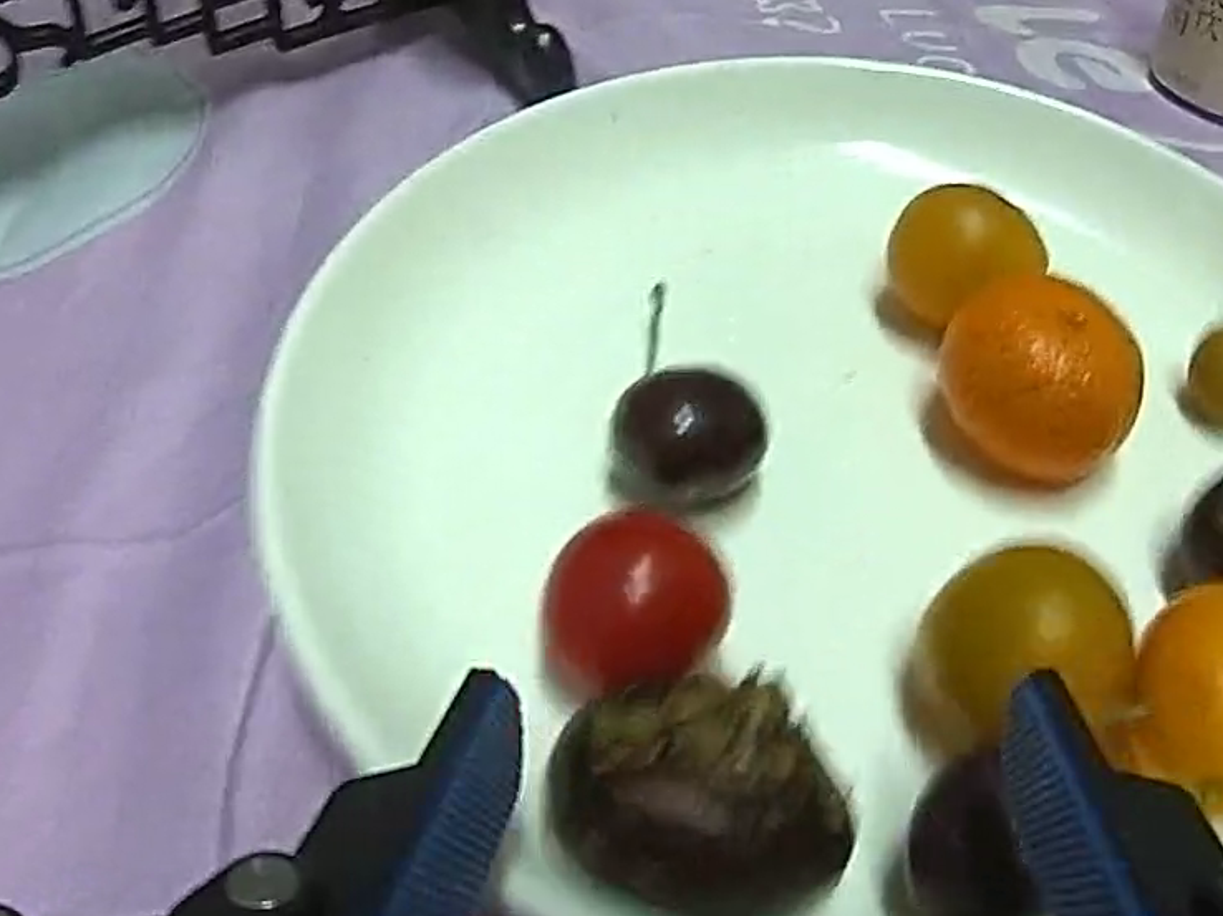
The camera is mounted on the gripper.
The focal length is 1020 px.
> To get the orange fruit near <1038, 356> out of the picture by the shortest sideways route, do I slide it left or right?
a: right
b: left
a
> Rotating the image by a half turn, which half holds the orange fruit near <1038, 356>, right or left?
a: right
b: left
b
